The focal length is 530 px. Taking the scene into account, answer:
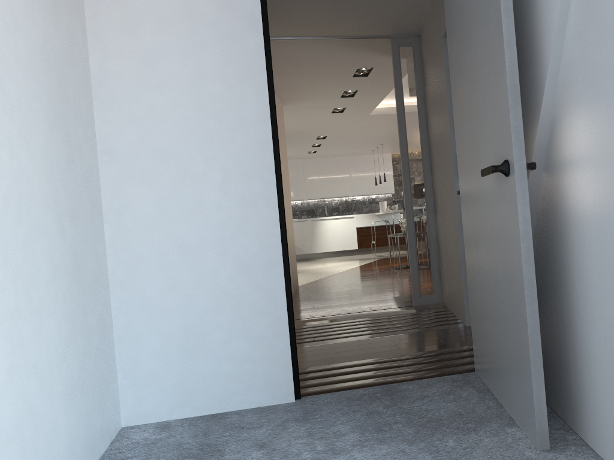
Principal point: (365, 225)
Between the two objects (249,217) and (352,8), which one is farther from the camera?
(352,8)

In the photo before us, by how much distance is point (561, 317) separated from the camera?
194 centimetres

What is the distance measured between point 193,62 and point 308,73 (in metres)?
3.55

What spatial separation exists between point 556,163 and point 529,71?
0.35 meters

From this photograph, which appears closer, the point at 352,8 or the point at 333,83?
the point at 352,8

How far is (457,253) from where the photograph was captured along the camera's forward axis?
155 inches

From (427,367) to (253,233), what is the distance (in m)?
1.20

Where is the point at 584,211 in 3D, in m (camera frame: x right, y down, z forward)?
(0.69, -0.04, 1.66)

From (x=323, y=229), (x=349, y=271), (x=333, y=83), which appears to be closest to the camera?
(x=333, y=83)

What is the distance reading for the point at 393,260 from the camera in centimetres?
1034

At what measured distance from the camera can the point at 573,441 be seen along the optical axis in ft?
5.99

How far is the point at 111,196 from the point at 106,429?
3.20 feet

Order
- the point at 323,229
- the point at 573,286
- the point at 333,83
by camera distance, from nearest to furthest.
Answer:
the point at 573,286 < the point at 333,83 < the point at 323,229

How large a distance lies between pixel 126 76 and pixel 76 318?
43.3 inches

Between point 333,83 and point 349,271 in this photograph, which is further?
point 349,271

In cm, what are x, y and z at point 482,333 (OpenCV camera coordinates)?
(55, 51, 245)

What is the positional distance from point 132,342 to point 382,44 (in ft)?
12.3

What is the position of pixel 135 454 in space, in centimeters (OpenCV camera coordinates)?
(-88, 88, 203)

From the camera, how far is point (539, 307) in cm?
218

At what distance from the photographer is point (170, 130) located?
2.39 meters

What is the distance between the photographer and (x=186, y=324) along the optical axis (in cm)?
239

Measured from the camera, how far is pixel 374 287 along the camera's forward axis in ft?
21.3

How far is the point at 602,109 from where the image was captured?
1486mm
